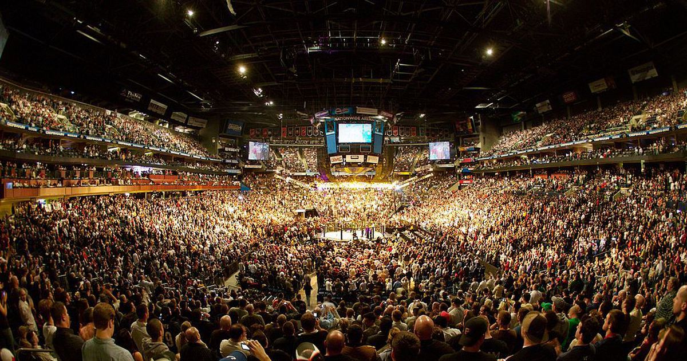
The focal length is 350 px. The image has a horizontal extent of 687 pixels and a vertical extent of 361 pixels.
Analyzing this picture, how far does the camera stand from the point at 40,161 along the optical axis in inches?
811

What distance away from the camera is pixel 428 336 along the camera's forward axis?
3.16m

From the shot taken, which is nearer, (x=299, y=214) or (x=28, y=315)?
(x=28, y=315)

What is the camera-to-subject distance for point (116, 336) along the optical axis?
16.6ft

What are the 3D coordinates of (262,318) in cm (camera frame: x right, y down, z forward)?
(-140, 239, 606)

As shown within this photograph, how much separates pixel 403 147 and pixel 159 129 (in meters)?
37.9

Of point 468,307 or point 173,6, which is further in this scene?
point 173,6

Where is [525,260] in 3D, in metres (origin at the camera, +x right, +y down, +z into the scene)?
(7.68, 3.36, 14.80)

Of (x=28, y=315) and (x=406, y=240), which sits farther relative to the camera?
(x=406, y=240)

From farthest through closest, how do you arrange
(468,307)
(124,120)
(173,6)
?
(124,120) > (173,6) > (468,307)

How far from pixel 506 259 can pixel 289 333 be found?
14.5 metres

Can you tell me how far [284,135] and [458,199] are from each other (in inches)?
1210

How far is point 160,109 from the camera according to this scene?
38000 mm

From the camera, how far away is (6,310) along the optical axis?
4578 mm

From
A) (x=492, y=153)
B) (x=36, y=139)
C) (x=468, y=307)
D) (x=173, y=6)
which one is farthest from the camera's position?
(x=492, y=153)

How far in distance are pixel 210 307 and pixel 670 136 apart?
30.4 metres

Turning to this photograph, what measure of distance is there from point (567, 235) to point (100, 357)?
758 inches

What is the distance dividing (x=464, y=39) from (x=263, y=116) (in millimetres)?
36158

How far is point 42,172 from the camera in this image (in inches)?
699

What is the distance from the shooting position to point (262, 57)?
2420cm

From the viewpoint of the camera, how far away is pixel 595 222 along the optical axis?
17.3 meters

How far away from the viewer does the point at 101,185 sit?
72.5 ft

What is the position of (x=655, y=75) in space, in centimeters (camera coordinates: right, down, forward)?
(2427, -817, 2731)
